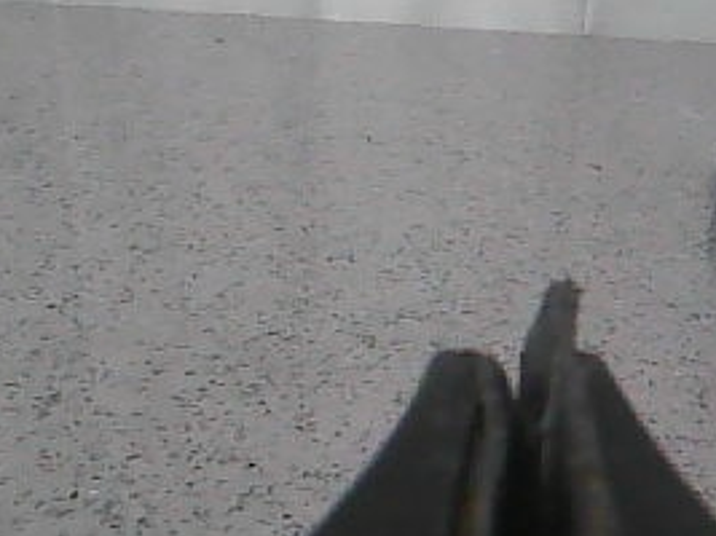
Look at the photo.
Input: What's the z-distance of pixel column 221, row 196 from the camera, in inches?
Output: 19.9 in
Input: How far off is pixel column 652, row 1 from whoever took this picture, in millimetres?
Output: 770 mm
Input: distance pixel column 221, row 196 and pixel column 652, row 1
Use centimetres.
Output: 37.3 cm
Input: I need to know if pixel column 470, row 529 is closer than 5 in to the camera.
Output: Yes
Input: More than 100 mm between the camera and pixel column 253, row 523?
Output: Yes
